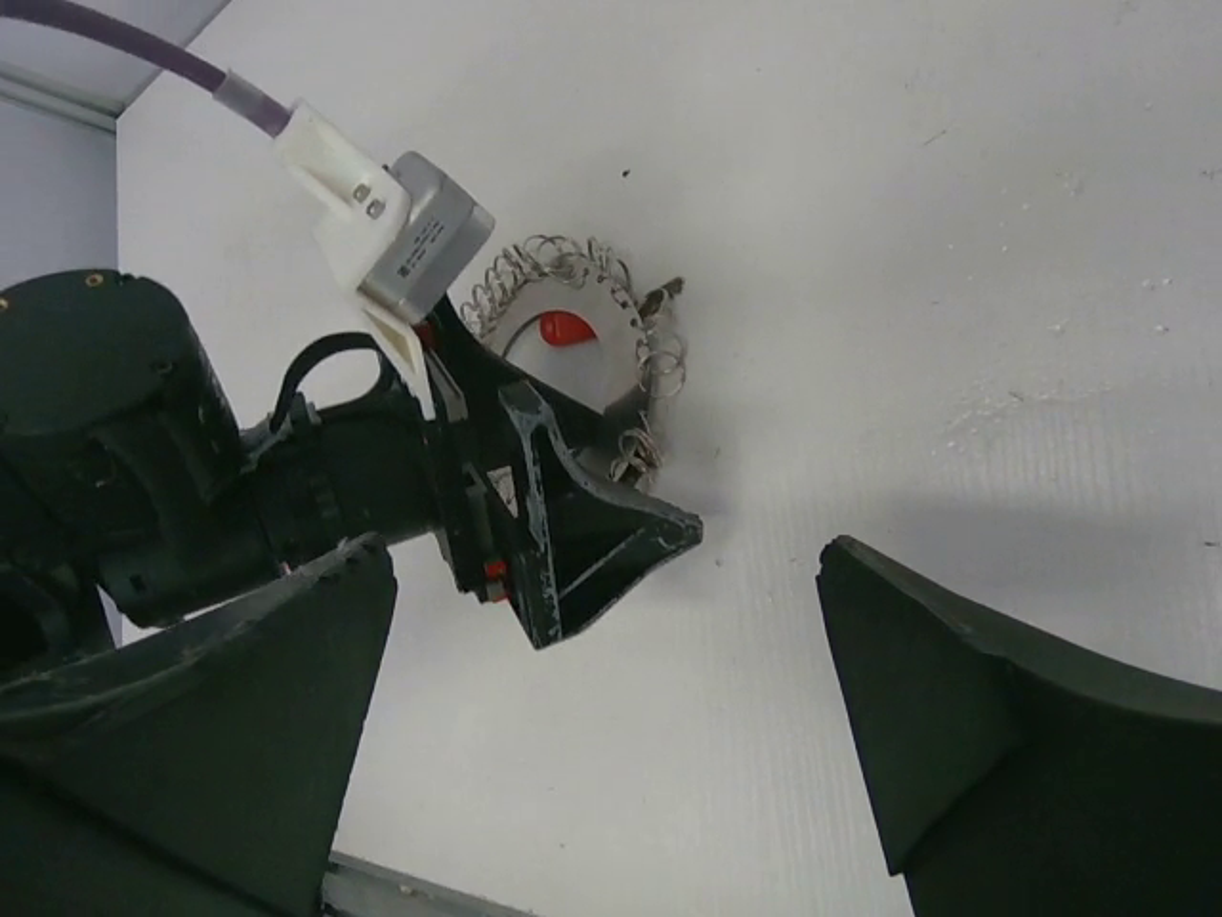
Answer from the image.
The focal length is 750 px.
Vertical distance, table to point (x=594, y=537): 3.3 in
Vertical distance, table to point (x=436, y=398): 5.6 in
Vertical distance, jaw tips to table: 7.1 in
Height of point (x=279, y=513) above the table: 6.7 in
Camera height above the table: 11.8 in
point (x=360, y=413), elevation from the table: 5.8 in
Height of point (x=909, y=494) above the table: 0.0 in
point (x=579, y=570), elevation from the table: 3.5 in
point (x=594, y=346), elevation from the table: 0.0 in
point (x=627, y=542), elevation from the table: 2.8 in
